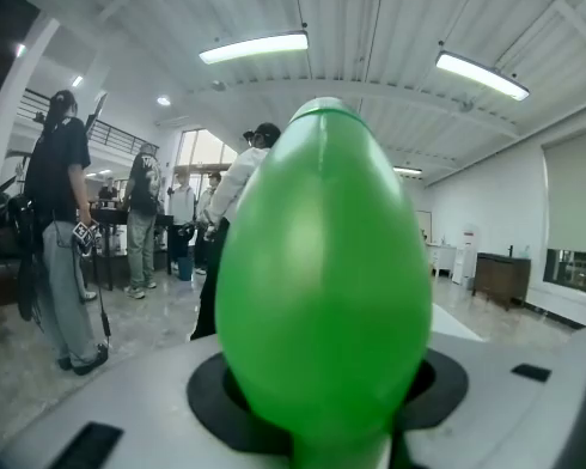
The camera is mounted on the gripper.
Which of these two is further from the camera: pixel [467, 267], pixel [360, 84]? Pixel [467, 267]
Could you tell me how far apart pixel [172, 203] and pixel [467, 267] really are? 5.79 m
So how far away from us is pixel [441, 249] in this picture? 3.53 m
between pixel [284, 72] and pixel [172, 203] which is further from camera Pixel [172, 203]
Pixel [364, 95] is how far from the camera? 1.93 m
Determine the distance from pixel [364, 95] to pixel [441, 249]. 3.91 m
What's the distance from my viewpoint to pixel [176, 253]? 2.84 m
